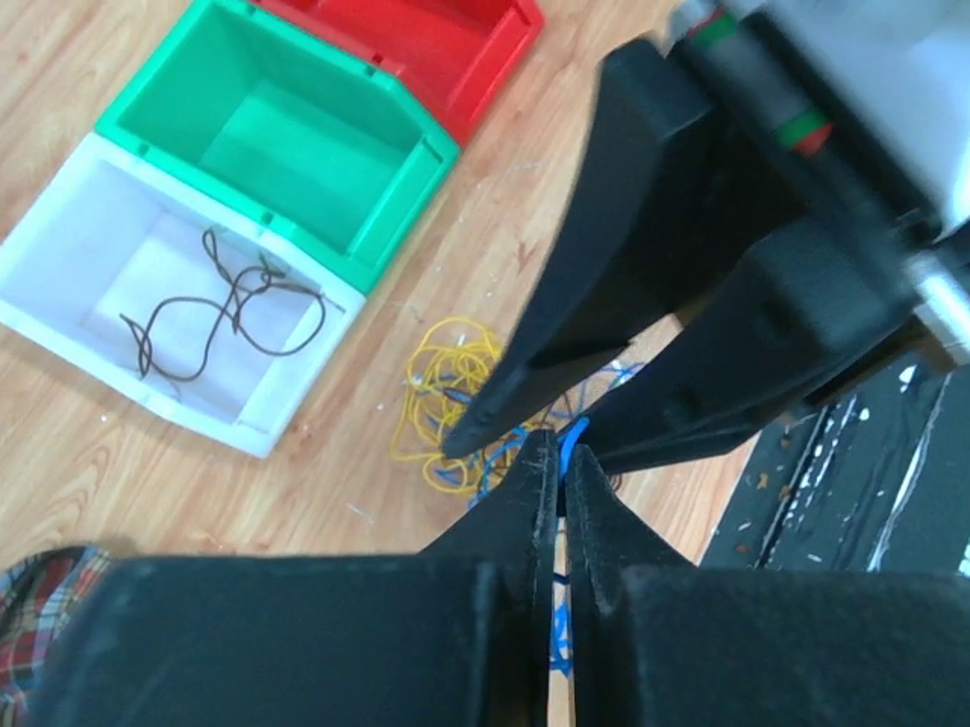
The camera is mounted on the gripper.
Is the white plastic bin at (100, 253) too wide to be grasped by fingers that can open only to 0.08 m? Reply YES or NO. YES
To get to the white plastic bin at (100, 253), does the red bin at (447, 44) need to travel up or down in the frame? down
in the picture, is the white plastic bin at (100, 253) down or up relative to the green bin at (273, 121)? down
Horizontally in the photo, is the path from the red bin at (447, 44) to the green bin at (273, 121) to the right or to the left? left
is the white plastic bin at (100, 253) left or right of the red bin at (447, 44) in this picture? left
